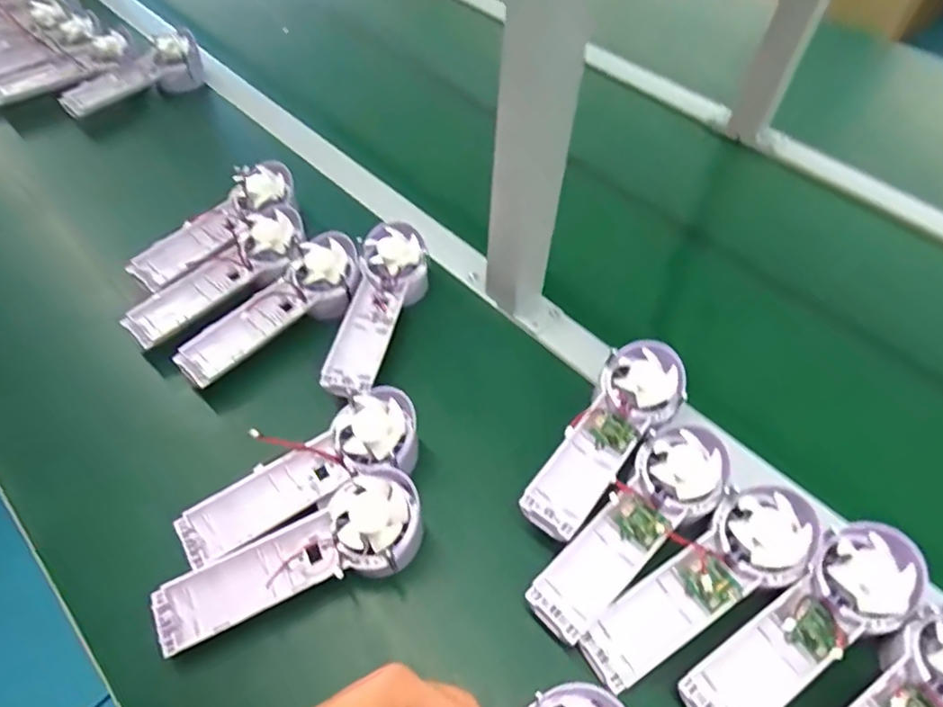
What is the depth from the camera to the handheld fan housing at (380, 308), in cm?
52.3
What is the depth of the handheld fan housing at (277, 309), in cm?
51.4
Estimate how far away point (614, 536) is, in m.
0.393
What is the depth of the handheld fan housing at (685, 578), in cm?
39.2
